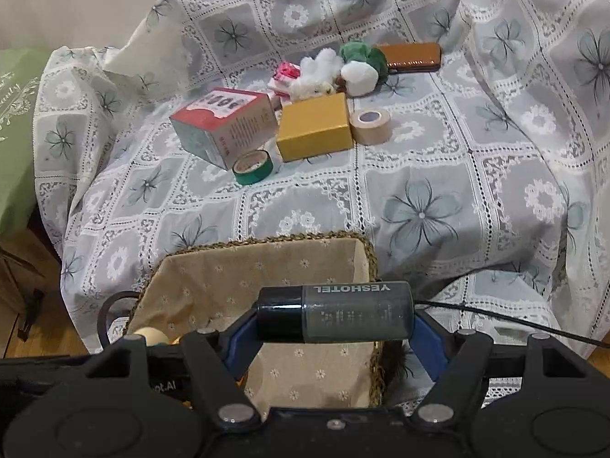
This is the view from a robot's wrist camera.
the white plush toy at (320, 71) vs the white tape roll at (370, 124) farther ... The white plush toy.
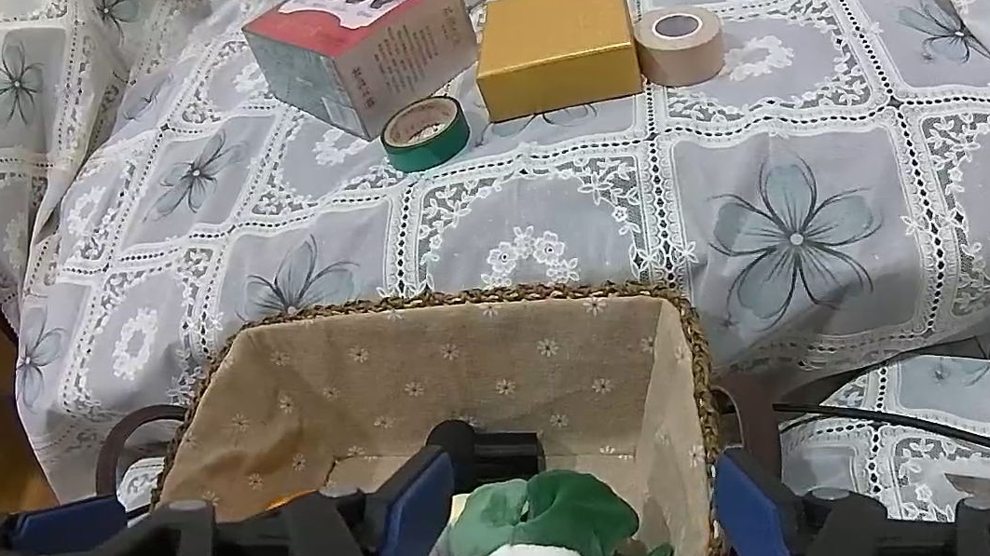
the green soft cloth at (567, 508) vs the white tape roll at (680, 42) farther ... The white tape roll.
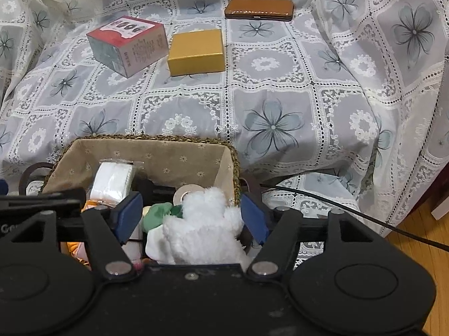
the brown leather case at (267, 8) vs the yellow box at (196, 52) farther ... The brown leather case.
